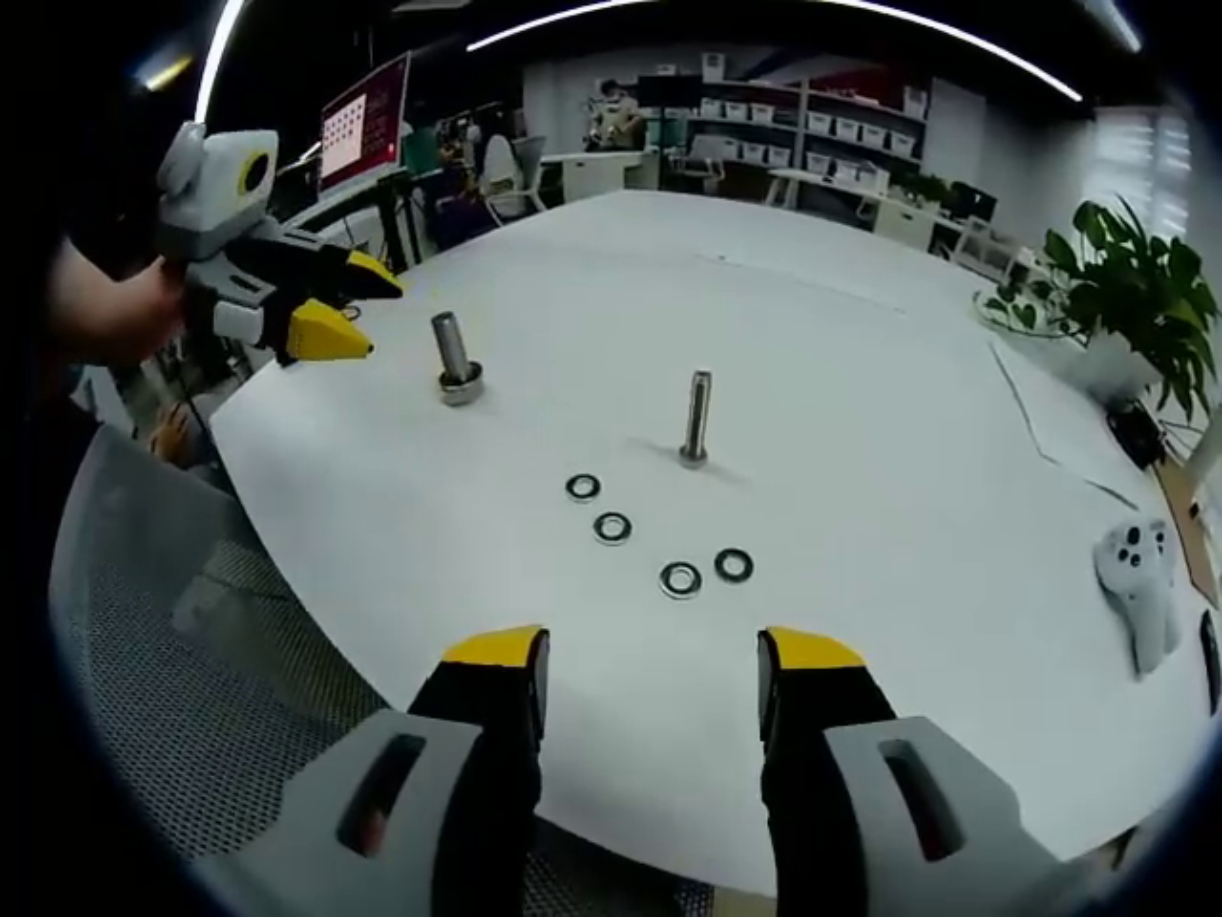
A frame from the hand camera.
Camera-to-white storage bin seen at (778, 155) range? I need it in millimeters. 3816 millimeters
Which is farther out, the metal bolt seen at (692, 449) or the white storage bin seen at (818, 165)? the white storage bin
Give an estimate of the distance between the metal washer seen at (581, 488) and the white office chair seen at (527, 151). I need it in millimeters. 2518 millimeters
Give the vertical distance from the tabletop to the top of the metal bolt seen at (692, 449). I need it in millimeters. 57 millimeters
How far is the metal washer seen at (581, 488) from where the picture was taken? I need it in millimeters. 225 millimeters
